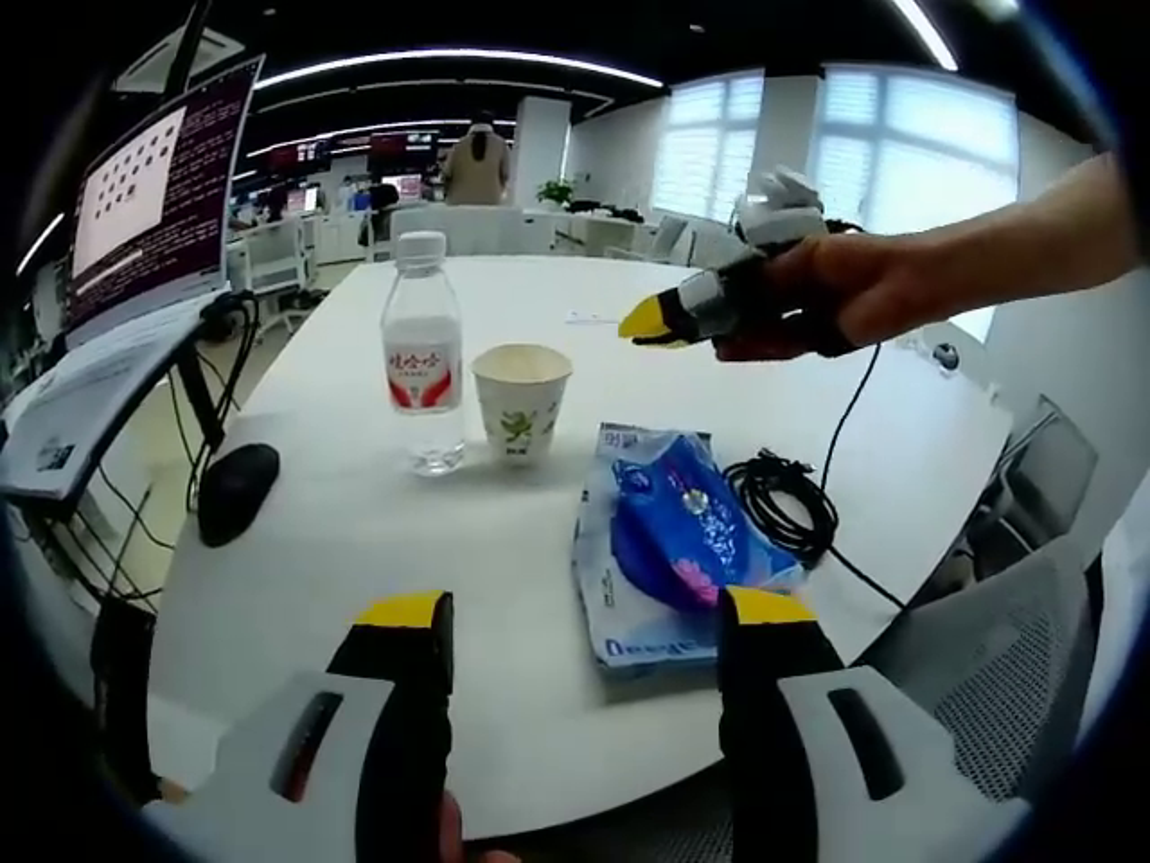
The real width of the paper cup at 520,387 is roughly 6.1 cm.
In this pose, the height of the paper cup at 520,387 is 7.9 cm.
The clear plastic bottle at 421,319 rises 16.7 cm from the work surface.
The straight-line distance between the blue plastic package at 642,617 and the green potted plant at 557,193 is 383.2 cm.
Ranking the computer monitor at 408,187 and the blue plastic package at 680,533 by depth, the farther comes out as the computer monitor.
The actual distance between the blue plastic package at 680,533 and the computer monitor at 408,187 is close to 353.3 cm.
